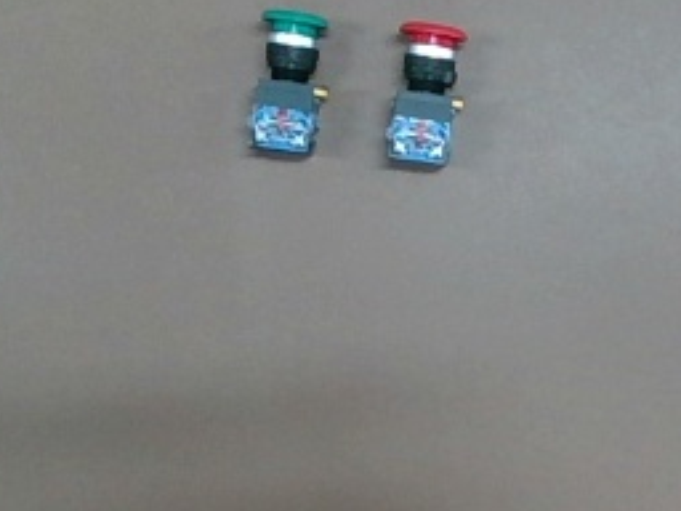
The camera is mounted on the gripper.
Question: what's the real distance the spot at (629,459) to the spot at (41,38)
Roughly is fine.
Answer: about 426 millimeters

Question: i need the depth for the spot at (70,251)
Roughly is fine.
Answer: about 636 millimeters

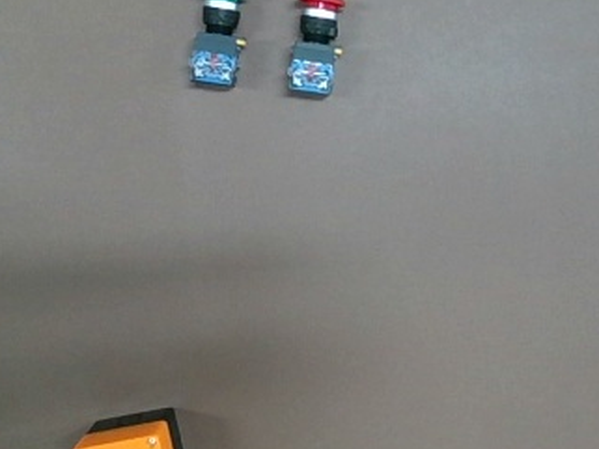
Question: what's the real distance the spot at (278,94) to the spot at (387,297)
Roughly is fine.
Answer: about 195 millimeters

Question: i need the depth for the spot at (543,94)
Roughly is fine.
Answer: about 594 millimeters

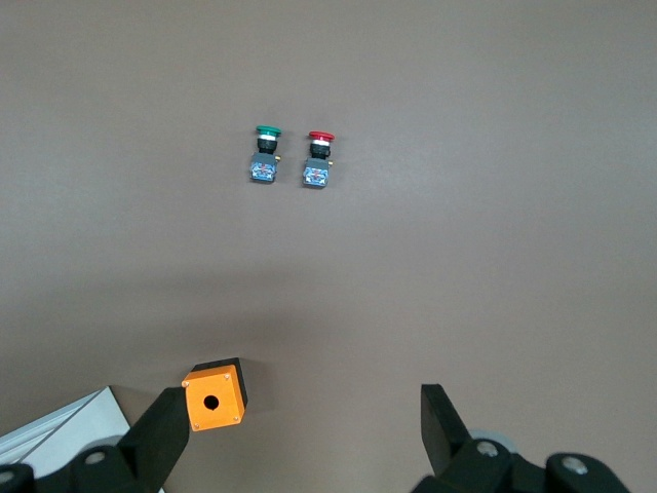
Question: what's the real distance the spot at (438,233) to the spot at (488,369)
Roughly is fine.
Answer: about 238 millimeters

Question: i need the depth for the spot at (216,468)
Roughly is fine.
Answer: about 652 millimeters

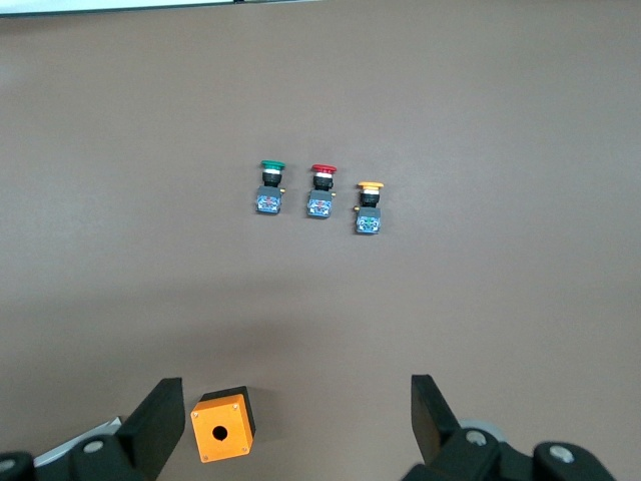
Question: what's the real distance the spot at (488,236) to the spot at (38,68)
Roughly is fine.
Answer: about 753 millimeters

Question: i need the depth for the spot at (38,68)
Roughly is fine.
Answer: about 597 millimeters

